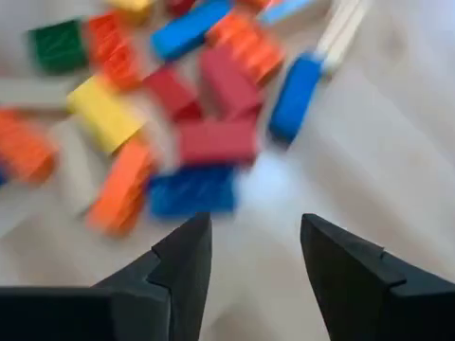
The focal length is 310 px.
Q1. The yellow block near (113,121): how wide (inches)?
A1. 1.3 in

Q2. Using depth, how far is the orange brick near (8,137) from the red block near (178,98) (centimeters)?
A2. 13.5 cm

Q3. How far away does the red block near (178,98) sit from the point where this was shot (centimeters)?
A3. 24.0 cm

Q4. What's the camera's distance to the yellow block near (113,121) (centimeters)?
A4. 22.7 cm

